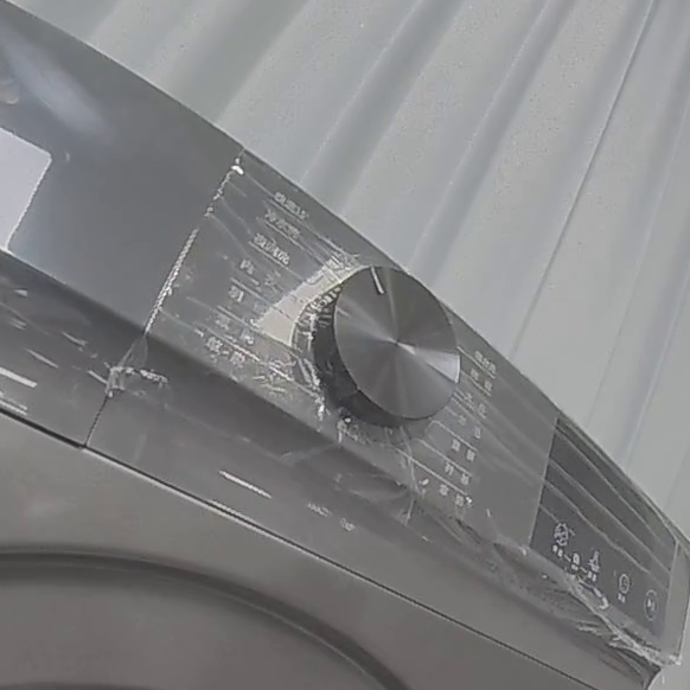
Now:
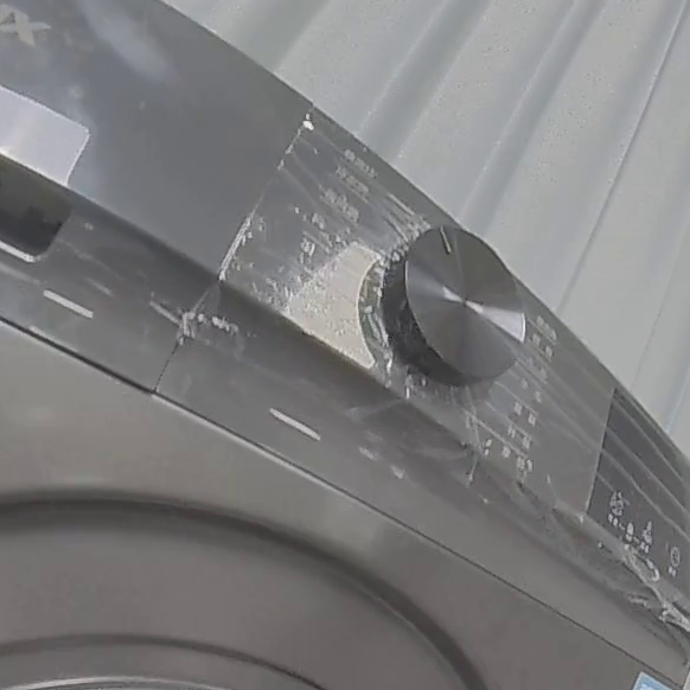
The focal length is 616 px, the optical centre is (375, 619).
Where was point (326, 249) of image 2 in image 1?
[255, 295]
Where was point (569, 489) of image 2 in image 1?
[511, 522]
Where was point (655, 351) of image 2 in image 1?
[616, 368]
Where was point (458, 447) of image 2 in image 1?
[394, 488]
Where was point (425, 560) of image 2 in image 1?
[366, 599]
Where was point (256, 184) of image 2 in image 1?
[186, 234]
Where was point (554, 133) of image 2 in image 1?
[513, 154]
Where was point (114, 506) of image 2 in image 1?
[52, 559]
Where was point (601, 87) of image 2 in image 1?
[560, 107]
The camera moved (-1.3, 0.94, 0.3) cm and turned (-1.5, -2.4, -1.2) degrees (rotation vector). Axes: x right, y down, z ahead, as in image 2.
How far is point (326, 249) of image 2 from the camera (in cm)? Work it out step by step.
Match in image 1: (255, 295)
Lens distortion: too large to triangulate
Depth ≈ 18.9 cm
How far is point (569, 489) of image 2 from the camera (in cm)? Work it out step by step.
Match in image 1: (511, 522)
Lens distortion: too large to triangulate
Depth ≈ 27.2 cm
